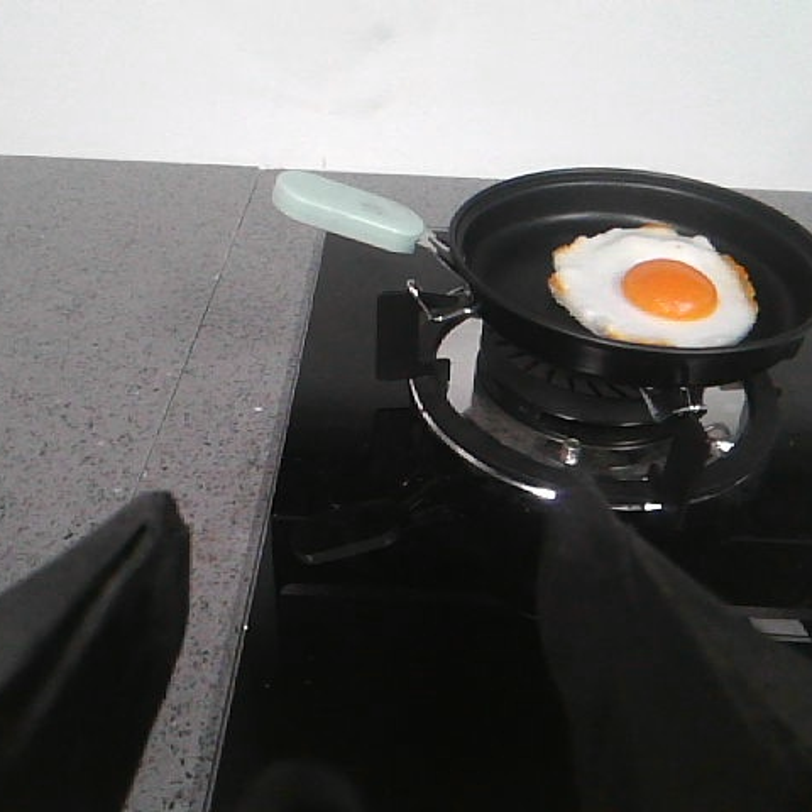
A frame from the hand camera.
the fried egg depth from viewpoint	14 in
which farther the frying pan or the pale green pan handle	the frying pan
